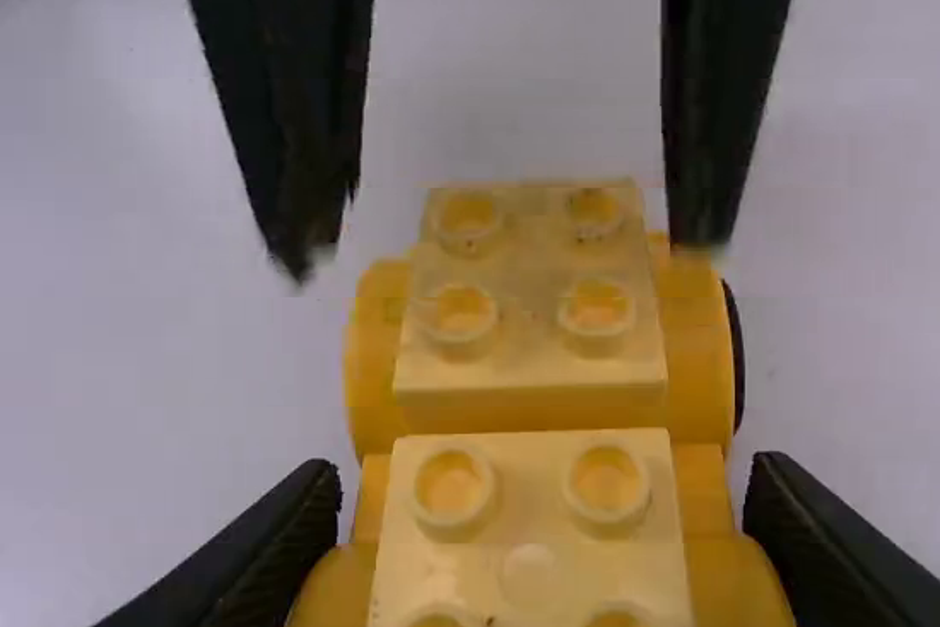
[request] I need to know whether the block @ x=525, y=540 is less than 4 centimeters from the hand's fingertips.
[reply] yes
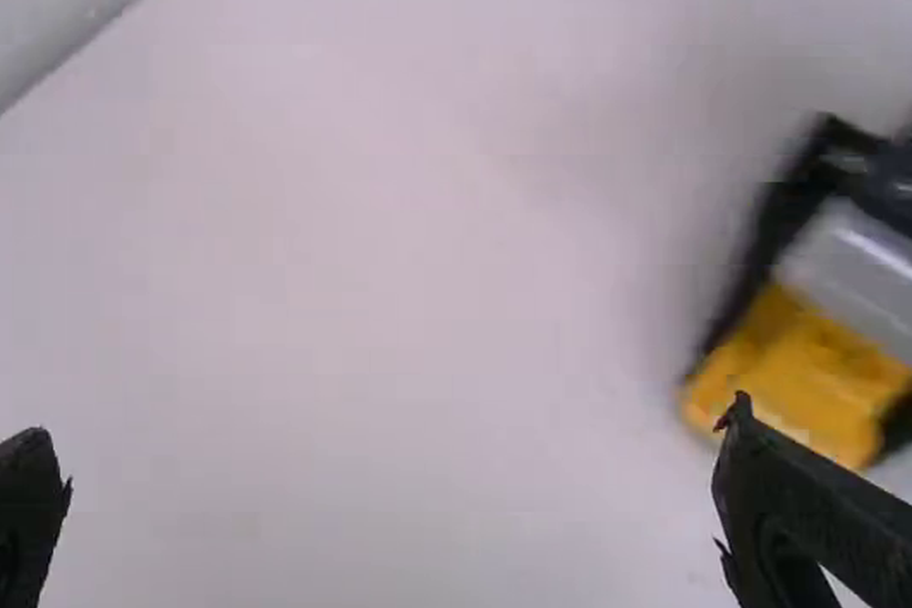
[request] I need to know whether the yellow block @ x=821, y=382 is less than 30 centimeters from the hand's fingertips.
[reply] yes
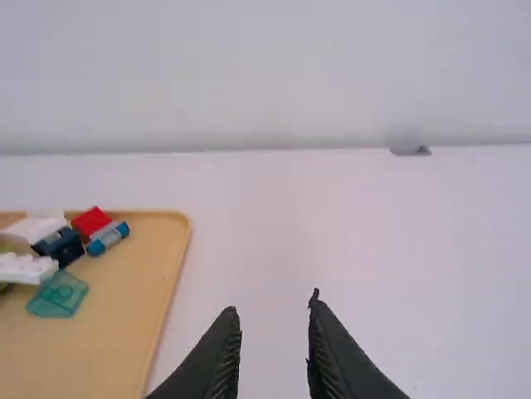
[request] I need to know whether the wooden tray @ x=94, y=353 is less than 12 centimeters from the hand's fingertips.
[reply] no
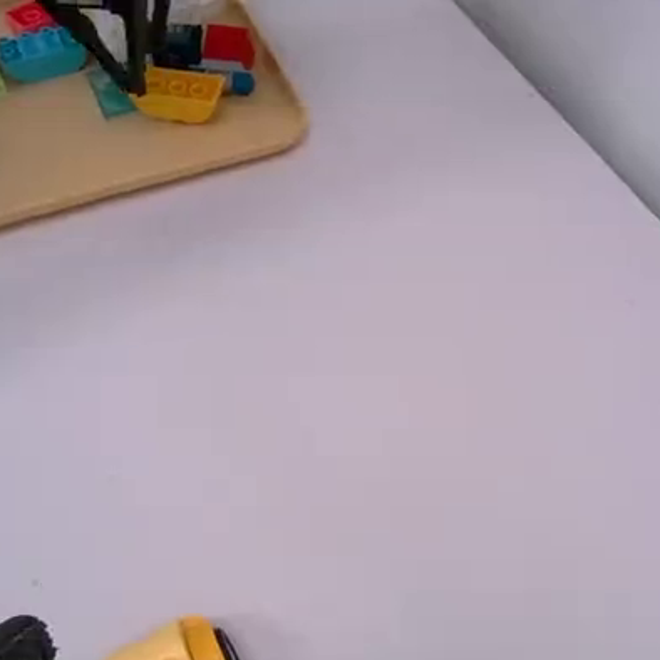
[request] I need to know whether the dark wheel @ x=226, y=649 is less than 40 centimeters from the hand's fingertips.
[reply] yes
